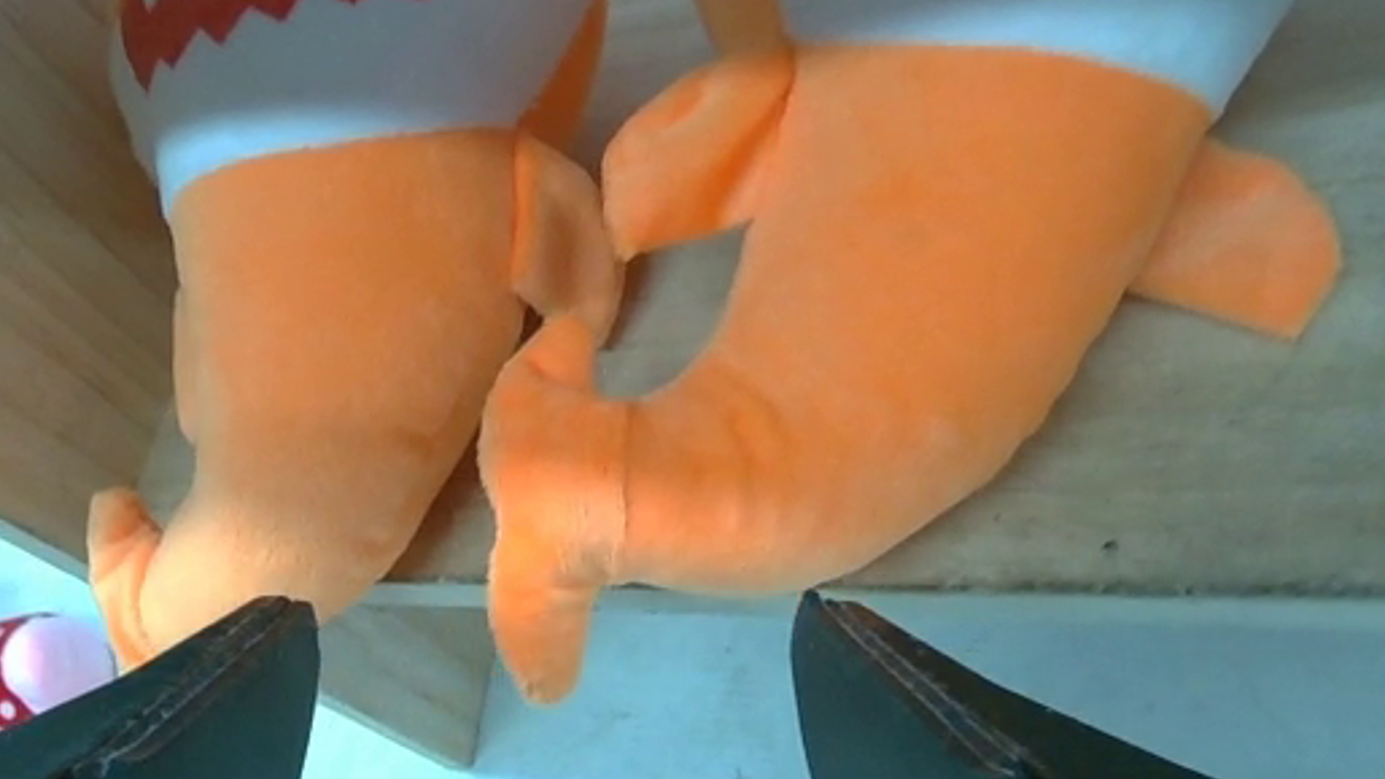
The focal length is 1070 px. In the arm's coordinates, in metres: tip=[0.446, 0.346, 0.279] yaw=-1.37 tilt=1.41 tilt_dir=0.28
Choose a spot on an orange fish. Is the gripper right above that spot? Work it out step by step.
Orange fish: pixel (359, 25)
Spot straight below the gripper: (570, 638)
Gap right in the image ≈ -0.030 m
Gap up in the image ≈ 0.119 m
Image right, in the arm's axes = (cos(yaw), sin(yaw)) = (cos(-1.37), sin(-1.37)) = (0.199, -0.980)
Image up, in the arm's axes = (-sin(yaw), cos(yaw)) = (0.980, 0.199)
Move = gap right × image right + gap up × image up = -0.030 × (0.199, -0.980) + 0.119 × (0.980, 0.199) = (0.111, 0.053) m
Goal = tip + move = (0.446, 0.346) + (0.111, 0.053) = (0.557, 0.399) m
Length of the move = √(0.111² + 0.053²) = 0.123 m
Lined up (within 0.02 m)? 0.123 ≥ 0.02, so no
